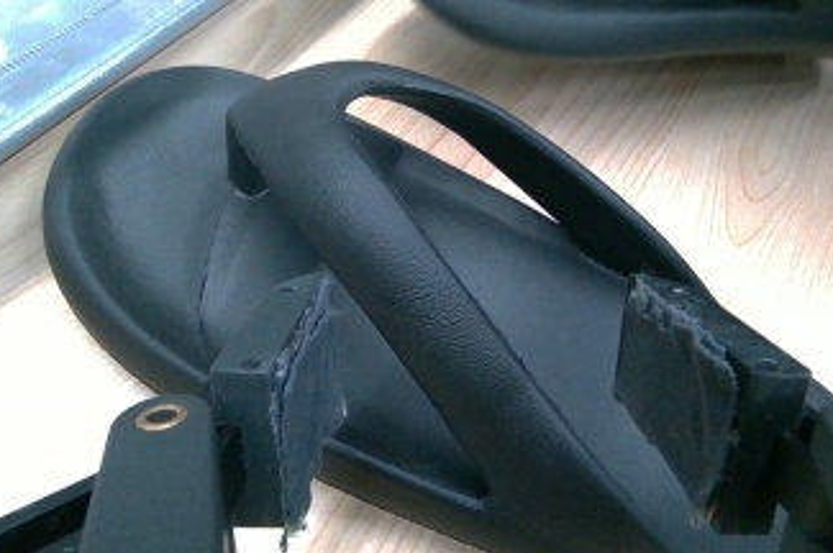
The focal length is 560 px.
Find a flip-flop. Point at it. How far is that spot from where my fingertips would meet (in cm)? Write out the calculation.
Where the fingertips would meet: pixel (472, 317), depth ~ 11.2 cm
Flip-flop: pixel (329, 218), depth ~ 13.5 cm
Forward = object depth - fingertip depth = 13.5 - 11.2 = 2.3 cm
Right of the fingertips ~ -3.3 cm
Down from the fingertips ~ -2.3 cm
Straight-line distance = sqrt(forward**2 + right**2 + down**2) = sqrt(2.3**2 + (-3.3)**2 + (-2.3)**2) = 4.6 cm
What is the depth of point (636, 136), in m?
0.253
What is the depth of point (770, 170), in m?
0.262
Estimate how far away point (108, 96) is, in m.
0.183
